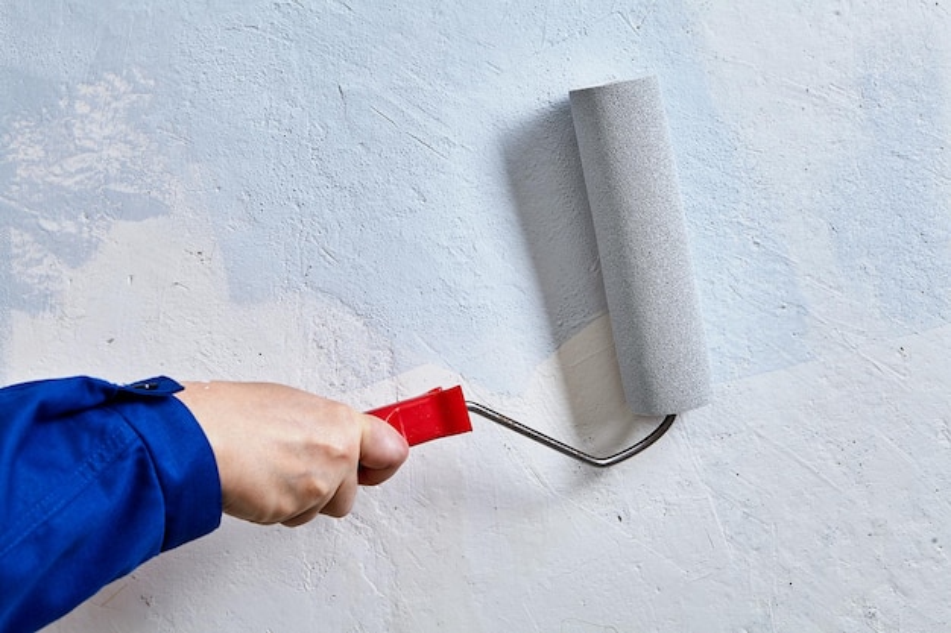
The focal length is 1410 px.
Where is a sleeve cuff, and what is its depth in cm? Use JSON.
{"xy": [175, 457], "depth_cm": 66.8}
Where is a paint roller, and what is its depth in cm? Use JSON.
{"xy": [625, 273], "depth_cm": 83.6}
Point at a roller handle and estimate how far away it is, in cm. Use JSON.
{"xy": [427, 415], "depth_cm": 80.3}
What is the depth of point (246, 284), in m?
0.86
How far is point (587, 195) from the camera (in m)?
0.87
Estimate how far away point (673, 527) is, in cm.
87.2
